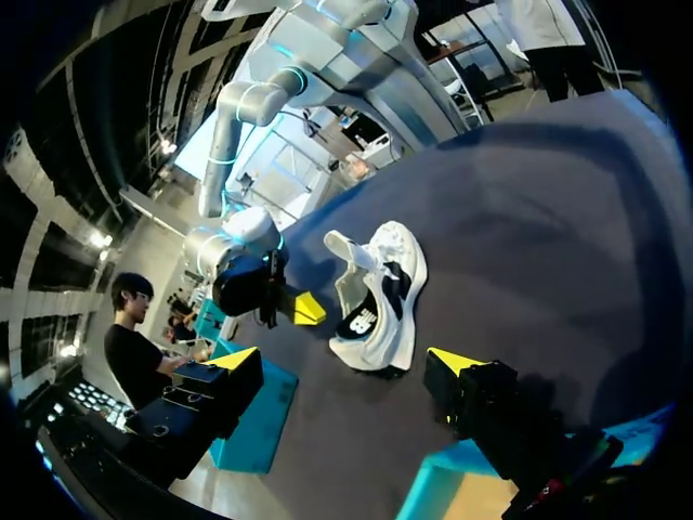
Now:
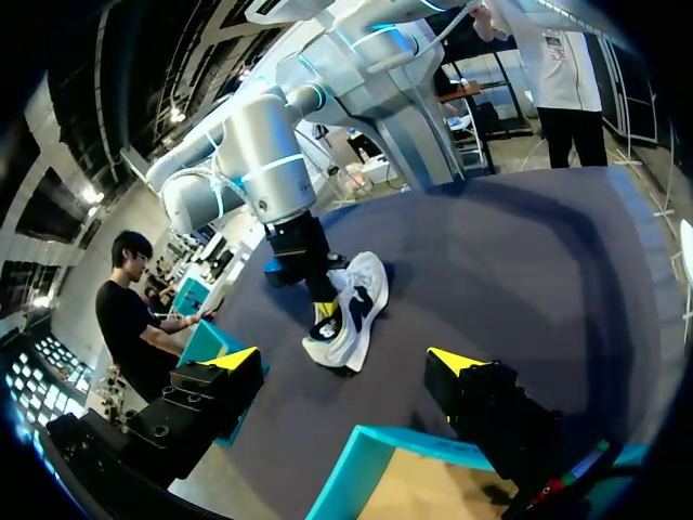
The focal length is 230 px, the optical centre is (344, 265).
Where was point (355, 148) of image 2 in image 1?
[351, 137]
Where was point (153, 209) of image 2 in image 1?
[164, 241]
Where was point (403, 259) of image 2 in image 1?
[433, 222]
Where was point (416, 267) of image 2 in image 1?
[451, 227]
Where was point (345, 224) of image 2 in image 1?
[359, 201]
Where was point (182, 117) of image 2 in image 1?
[173, 147]
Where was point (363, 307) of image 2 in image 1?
[399, 286]
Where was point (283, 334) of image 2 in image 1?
[307, 340]
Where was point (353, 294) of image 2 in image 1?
[384, 272]
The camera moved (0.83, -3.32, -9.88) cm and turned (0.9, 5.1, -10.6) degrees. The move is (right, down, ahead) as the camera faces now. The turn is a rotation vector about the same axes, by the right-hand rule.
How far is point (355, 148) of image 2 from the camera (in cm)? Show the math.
Match in image 1: (351, 137)
Lens distortion: too large to triangulate
Estimated depth ~ 259.3 cm
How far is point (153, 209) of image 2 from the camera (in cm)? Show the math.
Match in image 1: (164, 241)
Lens distortion: too large to triangulate
Estimated depth ~ 539.9 cm
